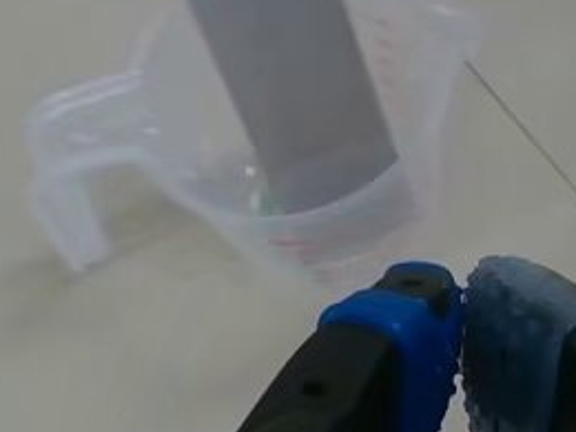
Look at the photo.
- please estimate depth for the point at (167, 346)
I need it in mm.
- ~304 millimetres
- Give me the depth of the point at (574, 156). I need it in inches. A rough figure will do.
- ~13 inches
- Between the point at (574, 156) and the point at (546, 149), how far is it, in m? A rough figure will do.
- ~0.01 metres
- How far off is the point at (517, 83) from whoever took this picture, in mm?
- ~338 millimetres
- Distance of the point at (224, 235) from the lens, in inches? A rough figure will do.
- ~13 inches
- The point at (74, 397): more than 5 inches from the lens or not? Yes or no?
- yes
